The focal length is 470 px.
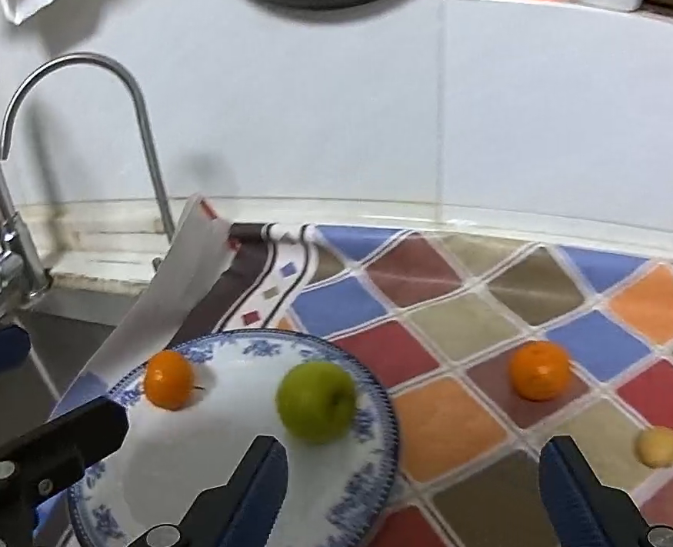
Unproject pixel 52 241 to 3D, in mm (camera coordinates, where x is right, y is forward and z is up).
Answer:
(-405, 585, 53)

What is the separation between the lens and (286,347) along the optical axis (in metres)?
0.348

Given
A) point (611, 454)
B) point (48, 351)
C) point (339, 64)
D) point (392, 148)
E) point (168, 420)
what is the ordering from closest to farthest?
1. point (611, 454)
2. point (168, 420)
3. point (339, 64)
4. point (392, 148)
5. point (48, 351)

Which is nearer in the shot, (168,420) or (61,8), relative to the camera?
(168,420)

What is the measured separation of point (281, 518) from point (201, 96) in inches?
14.77

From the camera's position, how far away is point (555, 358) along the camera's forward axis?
0.275 meters

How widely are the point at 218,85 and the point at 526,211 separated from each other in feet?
1.011

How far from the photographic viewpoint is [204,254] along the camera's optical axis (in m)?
0.433

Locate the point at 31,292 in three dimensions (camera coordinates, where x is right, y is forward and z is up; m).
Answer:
(-0.397, 0.521, -0.015)

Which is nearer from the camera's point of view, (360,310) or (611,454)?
(611,454)

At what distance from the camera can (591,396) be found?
282 mm

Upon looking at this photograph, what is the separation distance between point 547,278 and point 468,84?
0.580 feet

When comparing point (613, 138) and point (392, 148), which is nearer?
point (613, 138)

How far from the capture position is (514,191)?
38.6 centimetres

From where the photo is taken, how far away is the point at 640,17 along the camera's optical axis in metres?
0.271

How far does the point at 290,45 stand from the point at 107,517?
0.379 metres

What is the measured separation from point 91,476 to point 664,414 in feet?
1.270

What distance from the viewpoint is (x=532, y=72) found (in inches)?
12.86

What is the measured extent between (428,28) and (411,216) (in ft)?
0.562

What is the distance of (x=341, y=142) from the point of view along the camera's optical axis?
41.3 centimetres

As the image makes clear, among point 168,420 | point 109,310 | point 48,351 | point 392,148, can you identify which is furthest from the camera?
point 109,310

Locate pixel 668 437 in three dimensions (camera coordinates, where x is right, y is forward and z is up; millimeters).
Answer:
(194, 217, -95)

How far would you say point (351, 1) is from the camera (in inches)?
13.07
